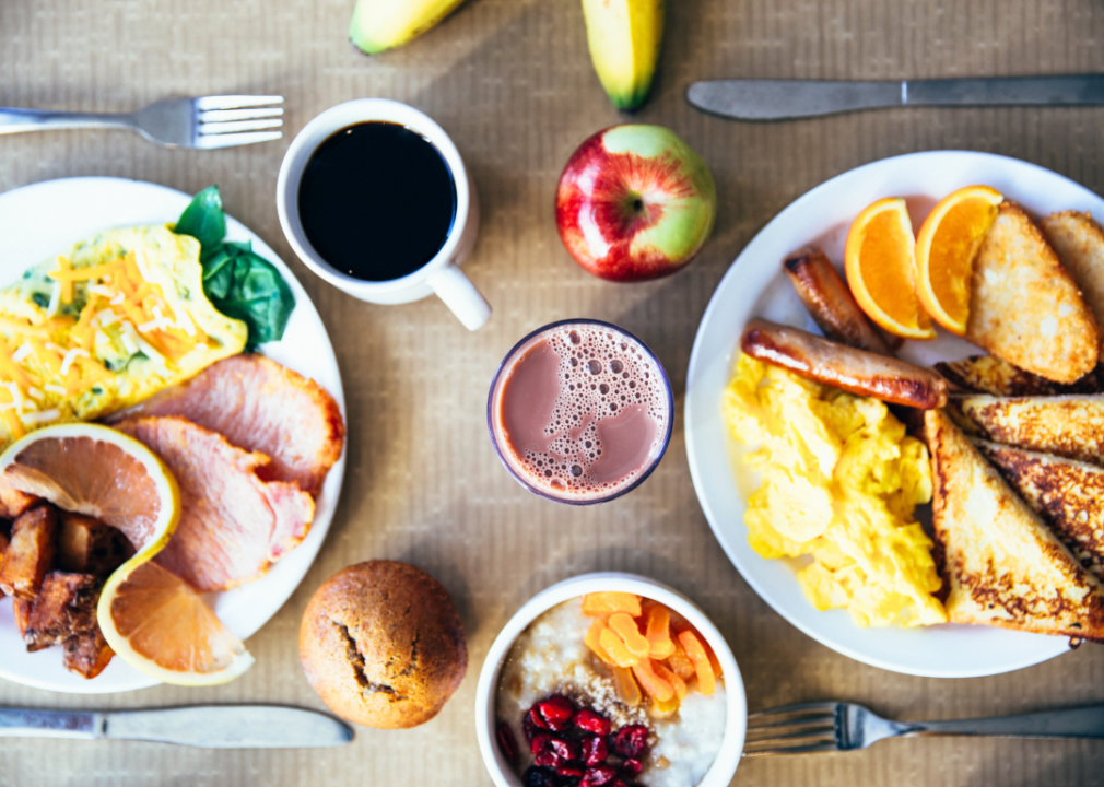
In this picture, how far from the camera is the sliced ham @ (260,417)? Roughly 47.0 cm
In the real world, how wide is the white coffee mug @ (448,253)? Roughly 8.6 cm
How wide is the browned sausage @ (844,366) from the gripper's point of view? Roughly 2.0 cm
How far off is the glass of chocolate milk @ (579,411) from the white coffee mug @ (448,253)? Roughly 9.5 cm
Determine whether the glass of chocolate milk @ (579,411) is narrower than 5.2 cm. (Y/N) N
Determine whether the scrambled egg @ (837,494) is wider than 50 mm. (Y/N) Y
